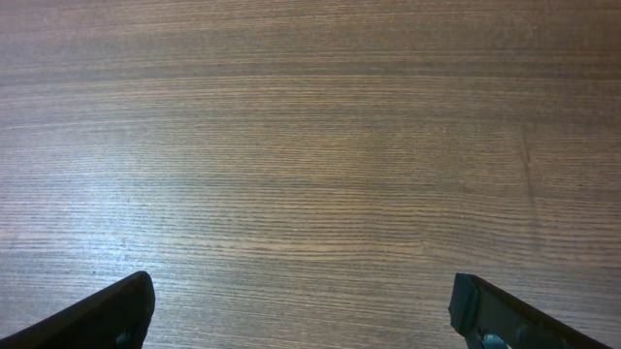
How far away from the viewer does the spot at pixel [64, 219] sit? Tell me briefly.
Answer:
239 millimeters.
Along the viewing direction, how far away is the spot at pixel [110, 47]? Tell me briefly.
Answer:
298 millimeters from the camera.
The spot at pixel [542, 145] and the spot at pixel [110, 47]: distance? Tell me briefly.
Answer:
Best guess: 381 millimeters.
